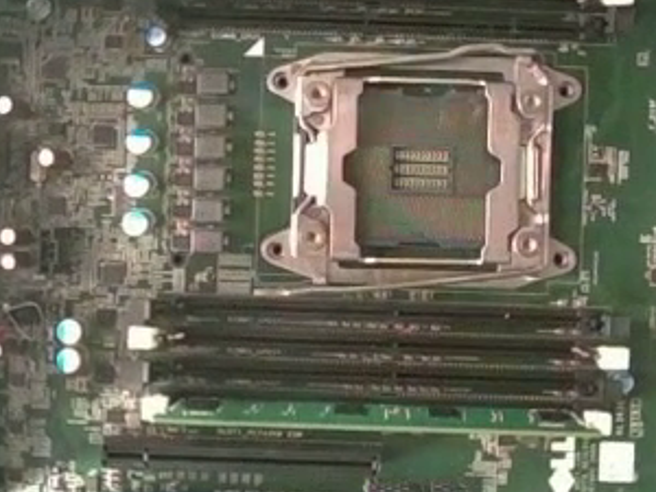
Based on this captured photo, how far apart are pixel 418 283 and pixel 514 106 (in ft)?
0.218

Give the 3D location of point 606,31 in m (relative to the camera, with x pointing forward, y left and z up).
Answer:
(0.272, -0.091, 0.070)

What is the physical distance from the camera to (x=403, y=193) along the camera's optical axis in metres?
0.285

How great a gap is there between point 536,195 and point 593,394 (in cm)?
6.7

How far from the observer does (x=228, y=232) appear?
291 mm

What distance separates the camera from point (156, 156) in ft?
0.956

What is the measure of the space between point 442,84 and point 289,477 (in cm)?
14.1

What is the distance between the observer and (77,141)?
11.55 inches

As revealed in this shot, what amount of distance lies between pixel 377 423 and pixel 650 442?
3.84 inches

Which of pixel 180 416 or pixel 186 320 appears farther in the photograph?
pixel 186 320

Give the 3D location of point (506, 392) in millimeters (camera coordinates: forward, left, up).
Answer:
(286, -59, -48)

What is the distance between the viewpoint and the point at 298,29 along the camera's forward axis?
0.938 ft

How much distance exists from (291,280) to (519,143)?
0.088 m

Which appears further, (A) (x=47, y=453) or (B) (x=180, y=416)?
(A) (x=47, y=453)

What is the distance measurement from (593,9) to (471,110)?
5.2 centimetres

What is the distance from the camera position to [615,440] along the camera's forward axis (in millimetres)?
288

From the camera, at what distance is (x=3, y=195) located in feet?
0.971

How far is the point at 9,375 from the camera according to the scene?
29.9cm

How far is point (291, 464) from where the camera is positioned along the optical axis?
11.25 inches

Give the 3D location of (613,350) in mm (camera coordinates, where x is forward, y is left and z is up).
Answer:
(269, -90, -33)
